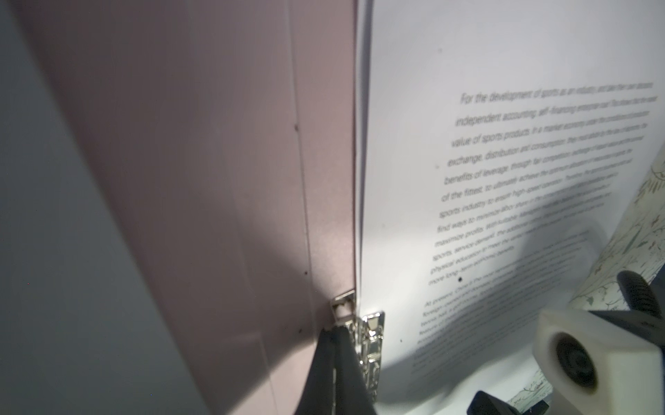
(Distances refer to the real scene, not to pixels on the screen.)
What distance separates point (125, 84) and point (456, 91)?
0.083 meters

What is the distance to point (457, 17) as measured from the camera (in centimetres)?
6.2

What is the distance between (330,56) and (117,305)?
0.084 meters

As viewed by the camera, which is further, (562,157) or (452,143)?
(562,157)

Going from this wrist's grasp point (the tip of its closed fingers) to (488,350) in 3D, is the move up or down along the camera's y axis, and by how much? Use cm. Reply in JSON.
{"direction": "down", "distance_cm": 4.0}

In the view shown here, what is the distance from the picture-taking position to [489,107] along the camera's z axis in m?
0.077

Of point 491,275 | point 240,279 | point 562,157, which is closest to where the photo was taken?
point 240,279

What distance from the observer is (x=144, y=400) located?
0.253ft

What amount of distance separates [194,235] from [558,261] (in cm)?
19.3

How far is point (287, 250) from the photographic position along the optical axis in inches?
2.99

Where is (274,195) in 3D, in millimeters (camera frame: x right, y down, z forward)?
(-17, -3, 67)

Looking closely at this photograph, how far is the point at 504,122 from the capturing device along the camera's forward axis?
0.082 m

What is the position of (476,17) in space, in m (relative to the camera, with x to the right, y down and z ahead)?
(0.039, -0.049, 0.063)

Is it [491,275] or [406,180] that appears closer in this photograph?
[406,180]

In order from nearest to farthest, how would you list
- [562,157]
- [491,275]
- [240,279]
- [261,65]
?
[261,65]
[240,279]
[562,157]
[491,275]

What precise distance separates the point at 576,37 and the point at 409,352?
0.452 feet

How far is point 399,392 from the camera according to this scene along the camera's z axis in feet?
0.441

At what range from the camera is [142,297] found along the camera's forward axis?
2.58 inches

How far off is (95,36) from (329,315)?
0.095m

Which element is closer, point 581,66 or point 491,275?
point 581,66

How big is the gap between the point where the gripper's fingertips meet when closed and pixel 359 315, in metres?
0.015

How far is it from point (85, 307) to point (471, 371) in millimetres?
210

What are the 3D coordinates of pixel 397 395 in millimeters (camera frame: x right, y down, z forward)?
(38, 102, 135)

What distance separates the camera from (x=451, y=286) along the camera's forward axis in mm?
113

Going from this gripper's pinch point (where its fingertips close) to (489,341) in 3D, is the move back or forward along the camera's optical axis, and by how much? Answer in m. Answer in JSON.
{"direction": "forward", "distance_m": 0.059}

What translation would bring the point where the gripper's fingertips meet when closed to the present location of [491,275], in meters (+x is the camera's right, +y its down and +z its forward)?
(0.084, -0.018, 0.027)

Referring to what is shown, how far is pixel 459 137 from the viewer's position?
78 millimetres
